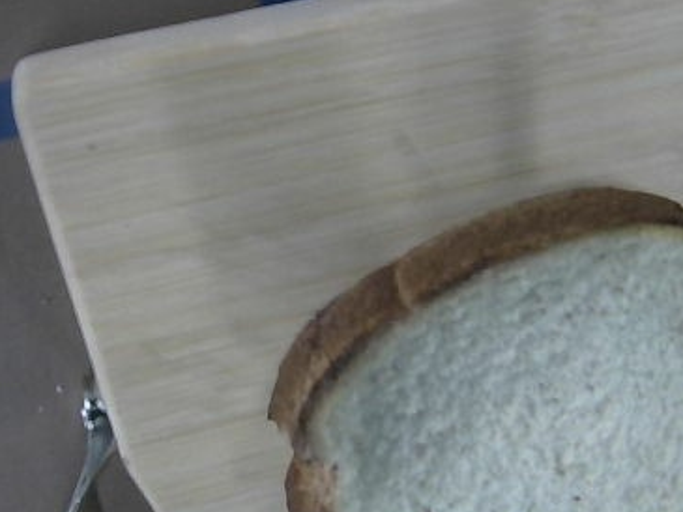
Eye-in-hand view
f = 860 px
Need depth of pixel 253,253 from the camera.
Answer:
15.6 cm
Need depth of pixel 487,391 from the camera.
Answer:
16.2 cm
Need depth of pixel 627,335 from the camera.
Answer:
16.7 cm
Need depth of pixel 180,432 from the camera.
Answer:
16.8 cm
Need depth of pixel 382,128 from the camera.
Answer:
15.2 cm
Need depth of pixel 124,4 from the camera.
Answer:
14.5 cm
